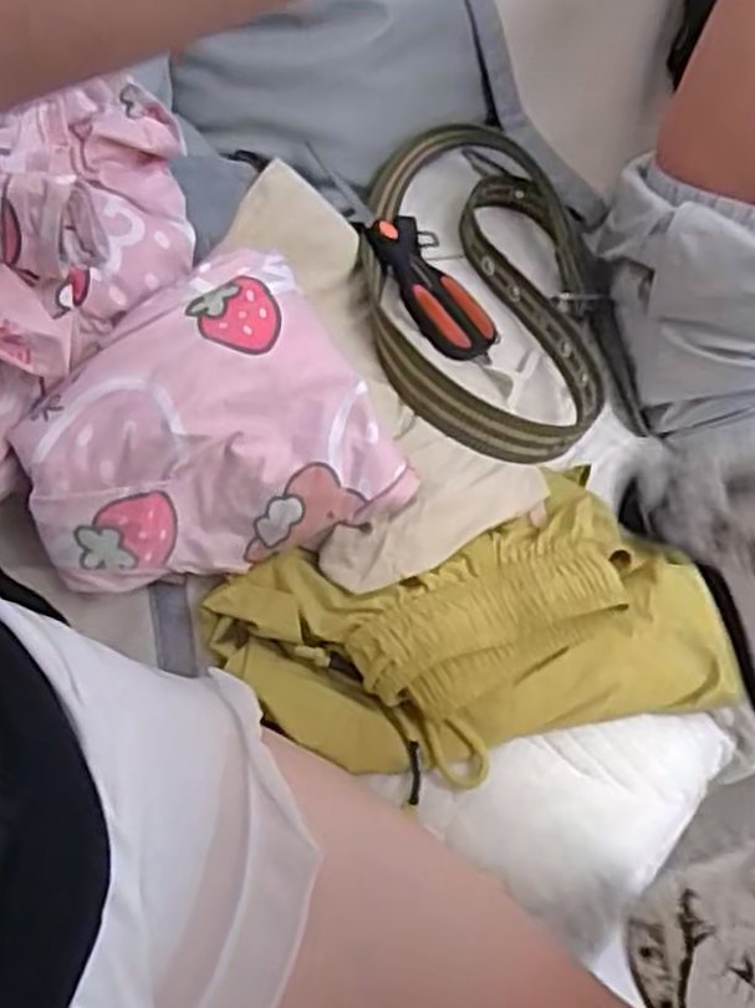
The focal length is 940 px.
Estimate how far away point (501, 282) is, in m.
0.69
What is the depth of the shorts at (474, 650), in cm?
59.0
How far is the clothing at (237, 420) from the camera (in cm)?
59.7
